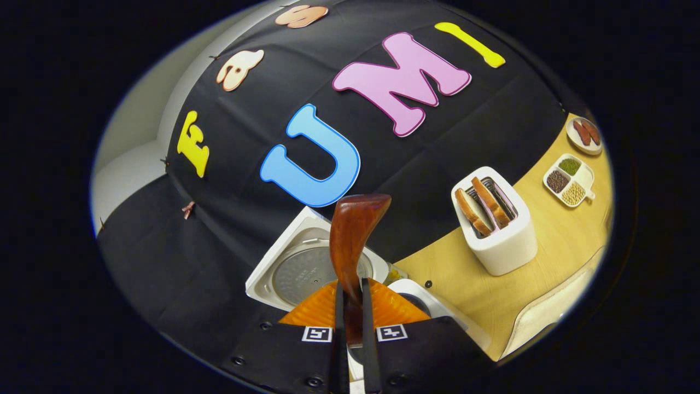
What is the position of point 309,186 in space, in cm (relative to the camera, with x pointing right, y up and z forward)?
(-14.3, 5.8, 58.9)

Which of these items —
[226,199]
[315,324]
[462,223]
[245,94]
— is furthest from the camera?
[226,199]

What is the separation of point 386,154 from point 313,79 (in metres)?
0.370

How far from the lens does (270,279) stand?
0.264m

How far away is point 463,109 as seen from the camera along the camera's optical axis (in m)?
0.377

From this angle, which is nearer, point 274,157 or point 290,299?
point 290,299

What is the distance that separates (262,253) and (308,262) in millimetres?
575

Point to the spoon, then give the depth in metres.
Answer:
[355, 229], 0.094 metres

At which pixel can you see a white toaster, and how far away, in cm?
[495,219], 21.9 cm

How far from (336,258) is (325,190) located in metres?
0.500

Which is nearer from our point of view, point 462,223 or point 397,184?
point 462,223

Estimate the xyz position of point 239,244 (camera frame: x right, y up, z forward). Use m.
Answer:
(-0.544, -0.242, 0.705)

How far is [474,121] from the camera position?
38.4cm

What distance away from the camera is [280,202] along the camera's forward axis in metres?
0.635

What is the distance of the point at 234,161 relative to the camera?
58.6 centimetres

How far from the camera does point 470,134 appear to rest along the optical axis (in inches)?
16.08

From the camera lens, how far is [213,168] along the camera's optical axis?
23.55 inches

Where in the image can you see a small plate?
[584,133]

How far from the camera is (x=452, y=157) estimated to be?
462 millimetres

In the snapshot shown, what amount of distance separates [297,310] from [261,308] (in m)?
1.009

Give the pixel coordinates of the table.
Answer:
(493, 290)
